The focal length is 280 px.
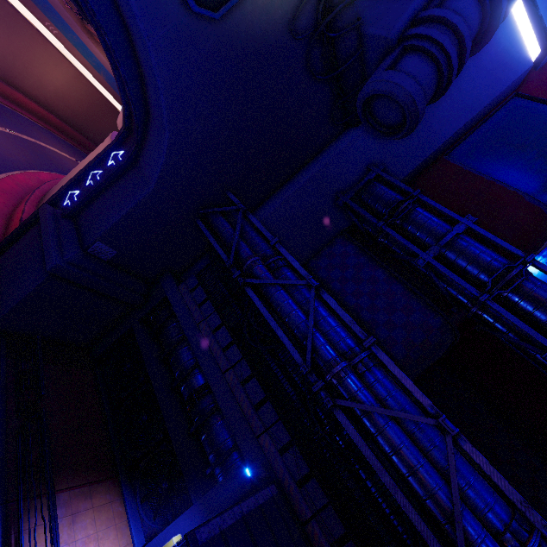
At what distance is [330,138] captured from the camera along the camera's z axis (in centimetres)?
1443

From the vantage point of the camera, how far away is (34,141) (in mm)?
28167

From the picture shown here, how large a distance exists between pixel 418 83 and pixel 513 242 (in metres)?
8.41

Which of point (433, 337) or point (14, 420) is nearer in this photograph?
point (14, 420)

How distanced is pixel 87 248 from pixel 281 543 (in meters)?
11.7

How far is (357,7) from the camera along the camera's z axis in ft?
38.4

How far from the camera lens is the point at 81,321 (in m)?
12.8

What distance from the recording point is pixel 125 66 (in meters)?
10.2

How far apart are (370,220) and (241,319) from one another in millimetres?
7686

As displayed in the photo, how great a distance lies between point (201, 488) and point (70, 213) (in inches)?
486

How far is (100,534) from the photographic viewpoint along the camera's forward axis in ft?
29.2

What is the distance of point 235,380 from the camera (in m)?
10.4

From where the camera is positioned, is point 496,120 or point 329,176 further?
point 496,120

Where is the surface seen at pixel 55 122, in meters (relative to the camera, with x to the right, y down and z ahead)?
(-28.44, -19.65, 36.12)

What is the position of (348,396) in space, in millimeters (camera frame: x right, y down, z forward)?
(2058, 3354, 7525)

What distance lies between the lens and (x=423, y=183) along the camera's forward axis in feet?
50.1

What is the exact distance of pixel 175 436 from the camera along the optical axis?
10331 millimetres

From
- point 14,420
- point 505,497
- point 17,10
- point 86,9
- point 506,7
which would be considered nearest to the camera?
point 505,497

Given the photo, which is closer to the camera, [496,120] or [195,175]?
[195,175]

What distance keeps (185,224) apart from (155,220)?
1.40 m

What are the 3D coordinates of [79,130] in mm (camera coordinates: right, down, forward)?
(-27848, -20525, 39771)

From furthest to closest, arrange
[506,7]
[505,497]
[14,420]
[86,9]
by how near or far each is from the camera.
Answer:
1. [506,7]
2. [86,9]
3. [14,420]
4. [505,497]

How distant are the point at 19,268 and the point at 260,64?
12.8 m
